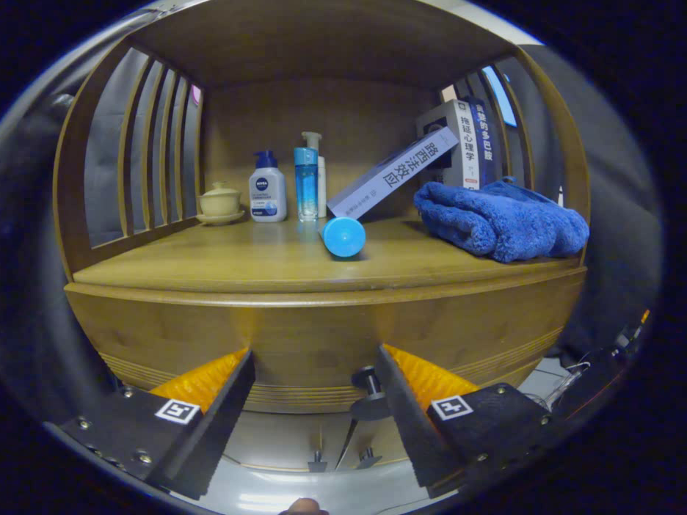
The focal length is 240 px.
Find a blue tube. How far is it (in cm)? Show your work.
Position in the image: (343, 237)
Endpoints: (322, 237), (365, 237)
Size in the image = 365 - 322 = 43 px
True size ≈ 3.2 cm
Depth = focal length * true size / size in the image = 240 * 3.2 / 43 = 17.9 cm
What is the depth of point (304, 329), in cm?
13.5
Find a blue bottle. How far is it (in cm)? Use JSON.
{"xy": [307, 181], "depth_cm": 38.9}
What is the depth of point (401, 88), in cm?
38.4
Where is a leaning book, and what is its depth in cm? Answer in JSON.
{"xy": [393, 174], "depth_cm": 30.1}
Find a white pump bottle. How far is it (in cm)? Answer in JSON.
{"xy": [268, 192], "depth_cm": 37.8}
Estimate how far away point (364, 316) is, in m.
0.133
